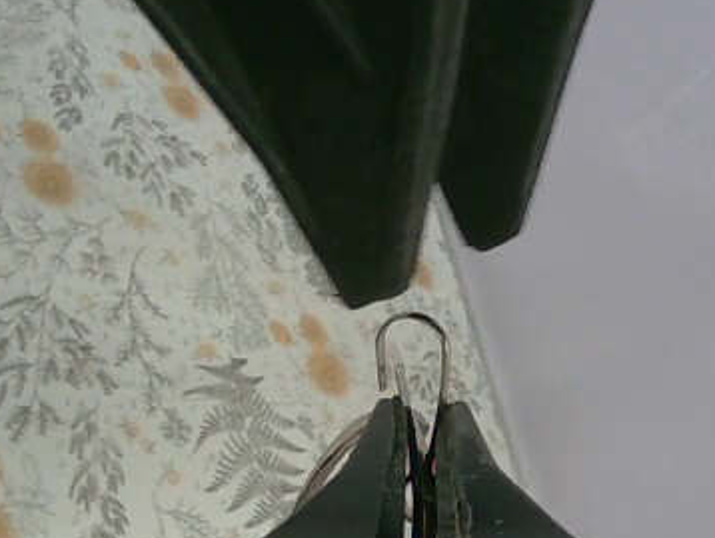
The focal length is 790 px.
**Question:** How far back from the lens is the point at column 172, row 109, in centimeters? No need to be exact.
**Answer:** 72 centimeters

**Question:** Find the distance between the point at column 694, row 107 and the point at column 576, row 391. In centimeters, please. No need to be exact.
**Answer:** 31 centimeters

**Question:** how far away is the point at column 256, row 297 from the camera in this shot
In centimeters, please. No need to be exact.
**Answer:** 67 centimeters

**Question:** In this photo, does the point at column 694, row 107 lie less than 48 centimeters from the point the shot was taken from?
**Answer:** no

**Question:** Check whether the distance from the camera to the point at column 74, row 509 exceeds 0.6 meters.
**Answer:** no

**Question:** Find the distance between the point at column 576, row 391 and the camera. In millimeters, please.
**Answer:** 798 millimeters

